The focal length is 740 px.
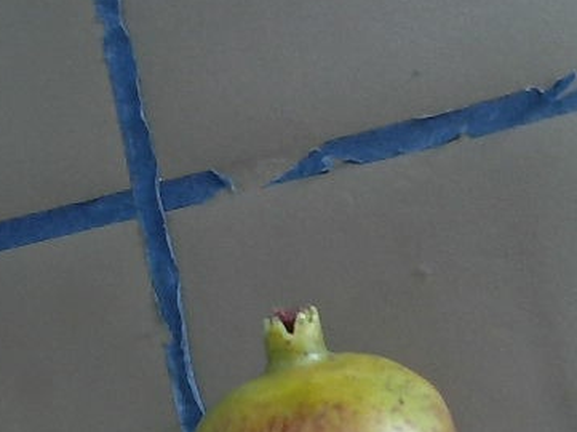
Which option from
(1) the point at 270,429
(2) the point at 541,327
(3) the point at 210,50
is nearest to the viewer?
(1) the point at 270,429

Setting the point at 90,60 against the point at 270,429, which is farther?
the point at 90,60

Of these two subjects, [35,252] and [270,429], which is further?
[35,252]

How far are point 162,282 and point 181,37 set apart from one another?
81mm

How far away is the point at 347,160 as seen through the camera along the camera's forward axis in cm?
23.4

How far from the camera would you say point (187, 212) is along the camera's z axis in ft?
0.787

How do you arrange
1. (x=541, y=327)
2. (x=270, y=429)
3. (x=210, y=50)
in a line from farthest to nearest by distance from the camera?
(x=210, y=50), (x=541, y=327), (x=270, y=429)

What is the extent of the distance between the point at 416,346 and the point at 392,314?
0.039 feet

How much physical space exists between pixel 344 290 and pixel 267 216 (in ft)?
0.110

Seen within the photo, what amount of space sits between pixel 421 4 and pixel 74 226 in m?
0.132

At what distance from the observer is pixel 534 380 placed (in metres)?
0.222

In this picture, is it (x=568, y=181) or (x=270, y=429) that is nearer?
(x=270, y=429)

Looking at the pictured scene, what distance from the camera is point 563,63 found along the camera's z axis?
22.8 cm

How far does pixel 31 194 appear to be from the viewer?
0.812 feet

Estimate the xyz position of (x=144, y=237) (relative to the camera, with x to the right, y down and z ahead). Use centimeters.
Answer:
(-4.7, 0.7, 24.1)

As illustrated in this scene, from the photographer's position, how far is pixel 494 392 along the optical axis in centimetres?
22.3

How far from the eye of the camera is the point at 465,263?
22.7 centimetres

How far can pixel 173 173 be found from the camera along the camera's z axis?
24.1 centimetres

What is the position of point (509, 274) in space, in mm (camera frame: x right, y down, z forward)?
(65, 18, 225)

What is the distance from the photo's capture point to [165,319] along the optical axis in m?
0.238

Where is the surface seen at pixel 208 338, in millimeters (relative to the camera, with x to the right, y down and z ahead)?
(-26, 39, 235)

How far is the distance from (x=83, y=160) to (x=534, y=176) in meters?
0.143

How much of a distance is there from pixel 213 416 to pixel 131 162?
9.8cm
